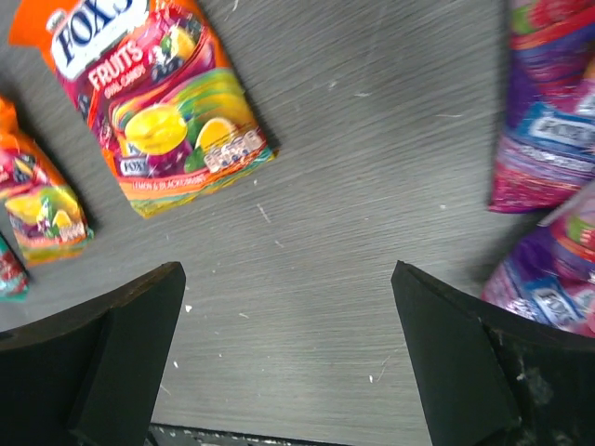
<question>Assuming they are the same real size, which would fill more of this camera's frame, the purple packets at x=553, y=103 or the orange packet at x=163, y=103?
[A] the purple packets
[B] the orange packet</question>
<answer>[A] the purple packets</answer>
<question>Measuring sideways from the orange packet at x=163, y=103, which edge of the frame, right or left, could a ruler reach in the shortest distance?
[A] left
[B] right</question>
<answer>[A] left</answer>
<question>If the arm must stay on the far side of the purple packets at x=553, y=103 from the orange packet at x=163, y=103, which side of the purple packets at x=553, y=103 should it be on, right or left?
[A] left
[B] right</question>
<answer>[B] right</answer>
